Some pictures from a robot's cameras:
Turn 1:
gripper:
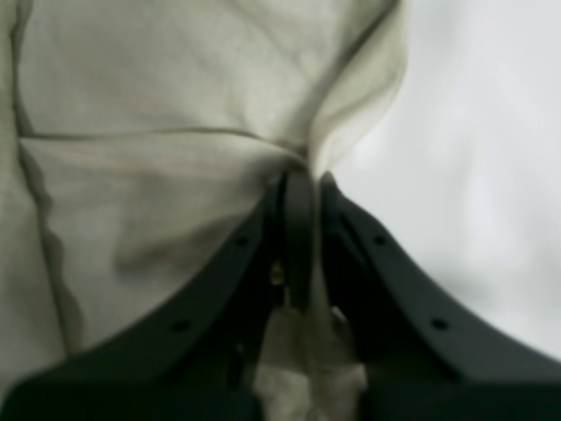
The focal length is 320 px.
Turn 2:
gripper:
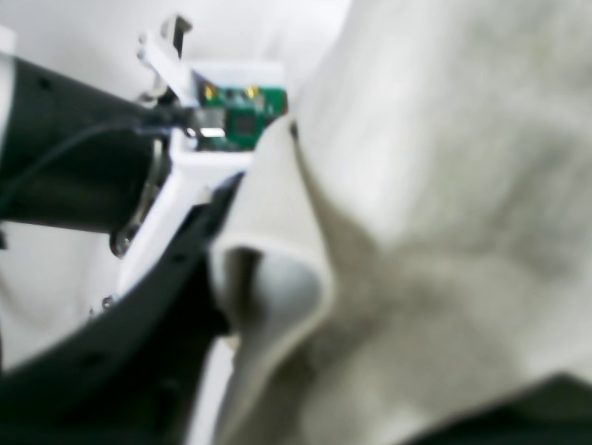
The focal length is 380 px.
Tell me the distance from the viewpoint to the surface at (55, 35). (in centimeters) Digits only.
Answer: 32.0
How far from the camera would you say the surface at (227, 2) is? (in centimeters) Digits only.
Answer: 27.4
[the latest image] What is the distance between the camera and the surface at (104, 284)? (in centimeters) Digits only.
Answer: 28.0
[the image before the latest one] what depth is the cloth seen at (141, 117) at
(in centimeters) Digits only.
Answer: 12.5
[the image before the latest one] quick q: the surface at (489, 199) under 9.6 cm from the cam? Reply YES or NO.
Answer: NO
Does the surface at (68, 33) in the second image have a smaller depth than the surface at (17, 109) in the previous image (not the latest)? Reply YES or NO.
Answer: NO
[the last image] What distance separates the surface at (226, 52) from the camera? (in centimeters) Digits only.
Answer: 26.9
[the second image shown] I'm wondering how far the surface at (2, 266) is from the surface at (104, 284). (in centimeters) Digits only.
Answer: 11.7
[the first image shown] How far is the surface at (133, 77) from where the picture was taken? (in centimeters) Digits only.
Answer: 12.4
